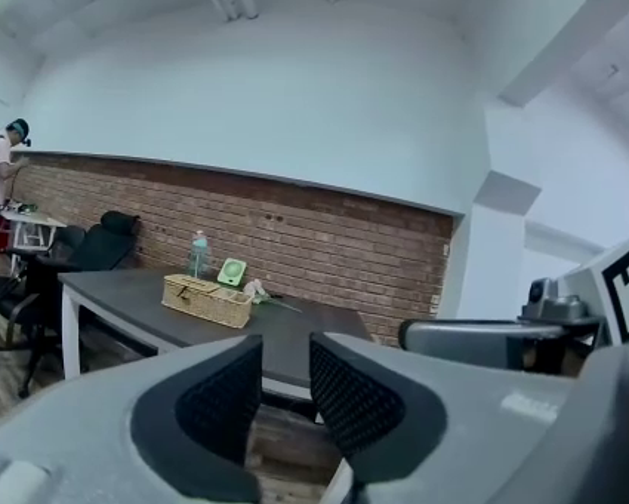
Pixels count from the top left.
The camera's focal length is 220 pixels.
Query: Does the spot at pixel <360, 156> appear closer to the camera than the spot at pixel <193, 322> in this picture? Answer yes or no.
Result: no
Query: Can you tell how far the spot at pixel <324, 300> is from the camera? Reply in plain English.
Result: Close to 4.4 feet.
Query: I'd like to know the distance between the spot at pixel <453, 166> and the spot at pixel <495, 263>. Reply in plain English.
Result: That's roughly 2.0 feet.
Query: I need to know: is the spot at pixel <96, 289> over 0.88 feet from the camera? Answer yes or no.
Result: yes
Query: Distance, the spot at pixel <324, 300> to the spot at pixel <96, 289>? Reply in plain English.
Result: Estimated: 3.7 feet.
Query: how far away is the spot at pixel <495, 263> from the camera in this shot
Reply in plain English.
Result: Roughly 3.7 feet from the viewpoint.
Query: What depth does the camera see the spot at pixel <453, 166> at? Reply in plain English.
Result: Looks like 3.9 feet.
Query: Depth reading at the spot at pixel <293, 276>? Reply in plain English.
Result: Roughly 4.4 feet from the viewpoint.
